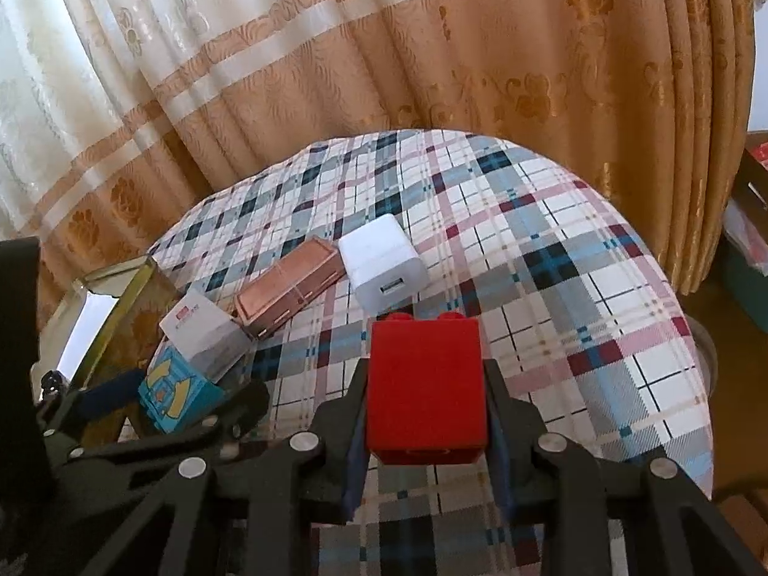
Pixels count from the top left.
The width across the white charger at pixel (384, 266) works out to 37 mm.
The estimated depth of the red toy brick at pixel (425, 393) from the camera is 96 mm.
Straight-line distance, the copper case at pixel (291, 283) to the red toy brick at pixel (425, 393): 147 mm.
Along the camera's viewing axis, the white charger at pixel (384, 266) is 191 mm out.
